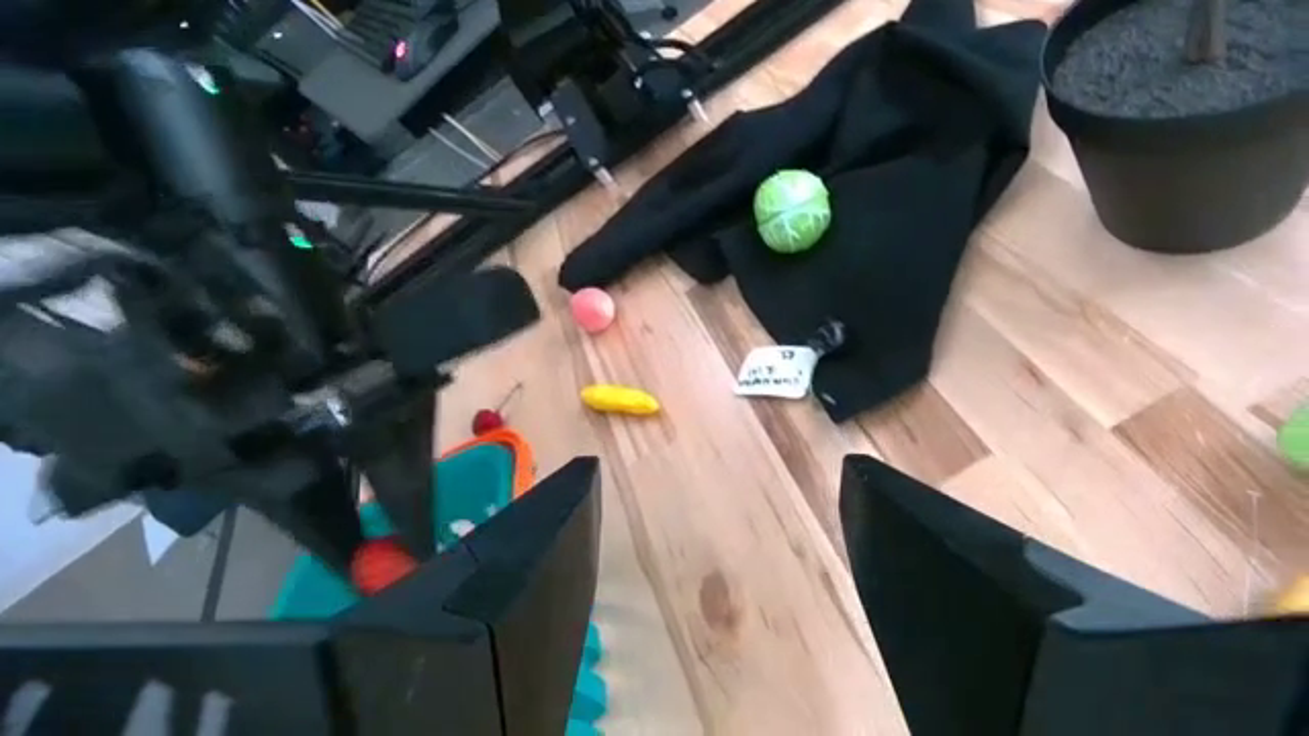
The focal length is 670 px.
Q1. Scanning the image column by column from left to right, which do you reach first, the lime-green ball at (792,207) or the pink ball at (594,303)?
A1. the pink ball

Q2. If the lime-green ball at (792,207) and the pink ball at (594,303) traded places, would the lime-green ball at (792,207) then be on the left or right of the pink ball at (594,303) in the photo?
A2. left

